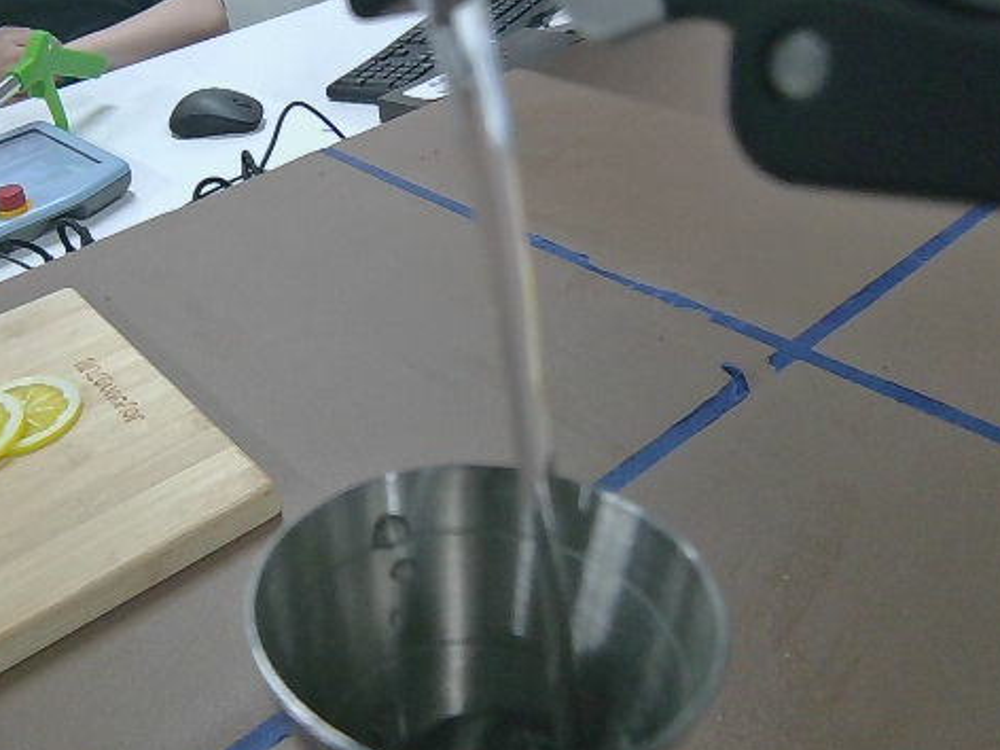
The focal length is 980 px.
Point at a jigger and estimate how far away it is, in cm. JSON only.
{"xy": [462, 672], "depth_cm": 21.8}
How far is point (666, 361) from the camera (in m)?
0.477
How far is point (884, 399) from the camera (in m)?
0.433
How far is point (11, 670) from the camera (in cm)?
36.6
